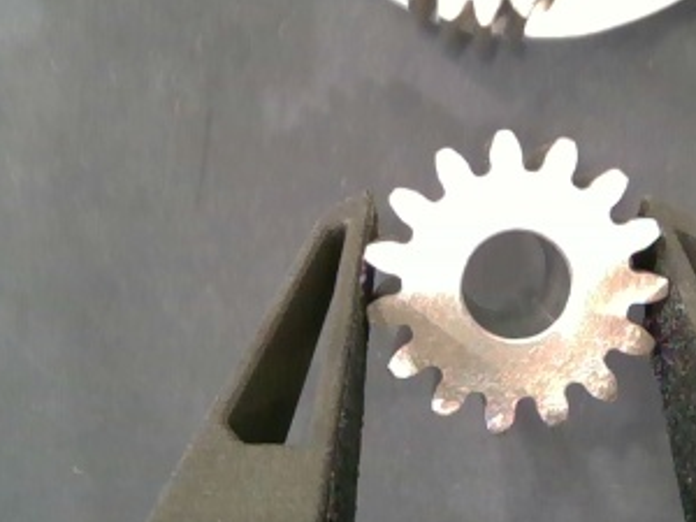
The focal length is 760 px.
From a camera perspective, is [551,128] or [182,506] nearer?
[182,506]

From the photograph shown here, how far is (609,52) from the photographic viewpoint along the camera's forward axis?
181mm

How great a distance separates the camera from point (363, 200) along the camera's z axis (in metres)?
0.120

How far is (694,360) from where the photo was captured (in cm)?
8.9

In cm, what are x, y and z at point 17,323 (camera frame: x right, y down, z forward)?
(-8.3, 1.6, 20.3)

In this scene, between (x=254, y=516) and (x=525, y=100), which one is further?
(x=525, y=100)

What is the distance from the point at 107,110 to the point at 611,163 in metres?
0.127

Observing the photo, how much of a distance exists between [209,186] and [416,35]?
6.4 cm

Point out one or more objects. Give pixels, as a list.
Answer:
- matte silver blunt-toothed smaller gear [518,281]

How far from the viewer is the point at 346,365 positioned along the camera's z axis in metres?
0.091

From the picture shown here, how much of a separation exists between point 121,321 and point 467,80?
107 mm

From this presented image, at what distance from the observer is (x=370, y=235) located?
0.372ft

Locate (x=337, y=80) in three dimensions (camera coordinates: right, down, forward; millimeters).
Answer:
(-2, -45, 189)

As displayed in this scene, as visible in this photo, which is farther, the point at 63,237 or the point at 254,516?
the point at 63,237

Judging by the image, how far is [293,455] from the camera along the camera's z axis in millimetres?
76

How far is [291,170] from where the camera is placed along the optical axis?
19.2 centimetres

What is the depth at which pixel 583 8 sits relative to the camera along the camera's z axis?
0.174 metres

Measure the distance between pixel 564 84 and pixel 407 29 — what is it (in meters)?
0.042
